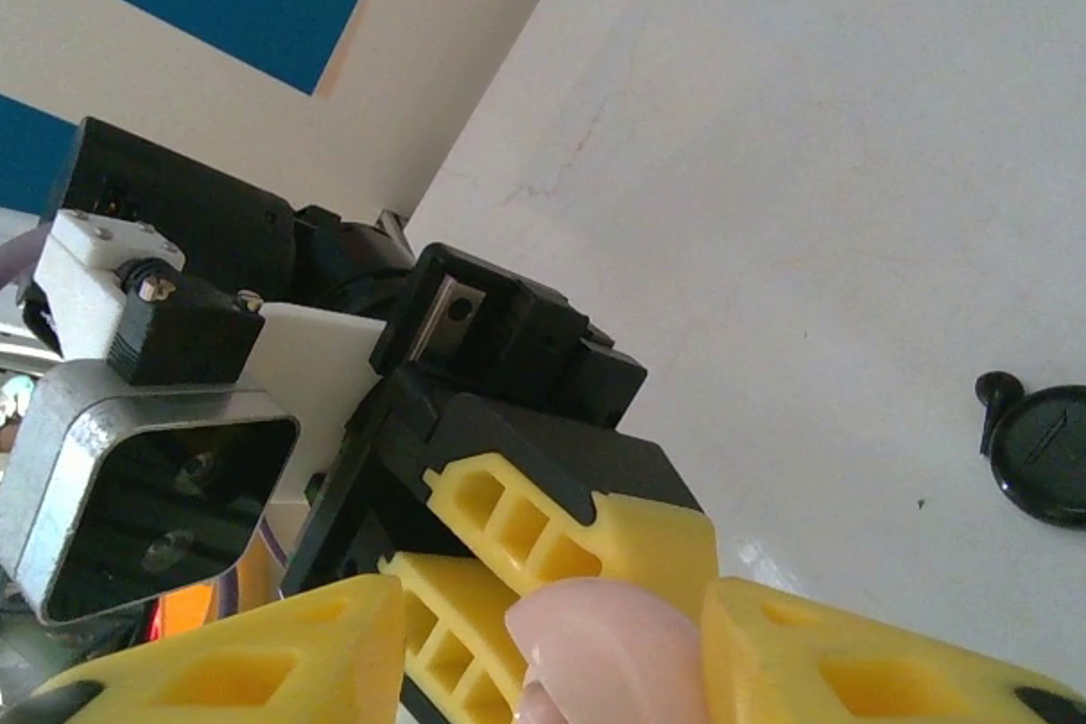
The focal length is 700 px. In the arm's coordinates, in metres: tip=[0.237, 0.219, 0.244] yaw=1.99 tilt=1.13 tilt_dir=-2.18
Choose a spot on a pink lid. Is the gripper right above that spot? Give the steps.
Pink lid: pixel (633, 671)
Where the gripper would land: (590, 612)
Error right in the picture: about 0.007 m
Error up in the picture: about -0.007 m
Picture right, in the arm's axes = (cos(yaw), sin(yaw)) = (cos(1.99), sin(1.99)) = (-0.407, 0.913)
Picture up, in the arm's axes = (-sin(yaw), cos(yaw)) = (-0.913, -0.407)
Move = error right * picture right + error up * picture up = 0.007 * (-0.407, 0.913) + (-0.007) * (-0.913, -0.407) = (0.004, 0.009) m
New position = tip + move = (0.237, 0.219) + (0.004, 0.009) = (0.241, 0.228) m
Distance to move = sqrt(0.004^2 + 0.009^2) = 0.010 m
Lined up (within 0.02 m)? 0.010 < 0.02, so yes
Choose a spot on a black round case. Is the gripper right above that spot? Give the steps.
Black round case: pixel (1067, 456)
Where the gripper would land: (590, 612)
Error right in the picture: about 0.022 m
Error up in the picture: about 0.059 m
Picture right, in the arm's axes = (cos(yaw), sin(yaw)) = (cos(1.99), sin(1.99)) = (-0.407, 0.913)
Picture up, in the arm's axes = (-sin(yaw), cos(yaw)) = (-0.913, -0.407)
Move = error right * picture right + error up * picture up = 0.022 * (-0.407, 0.913) + 0.059 * (-0.913, -0.407) = (-0.063, -0.004) m
New position = tip + move = (0.237, 0.219) + (-0.063, -0.004) = (0.174, 0.215) m
Distance to move = sqrt((-0.063)^2 + (-0.004)^2) = 0.063 m
Lined up (within 0.02 m)? 0.063 >= 0.02, so no
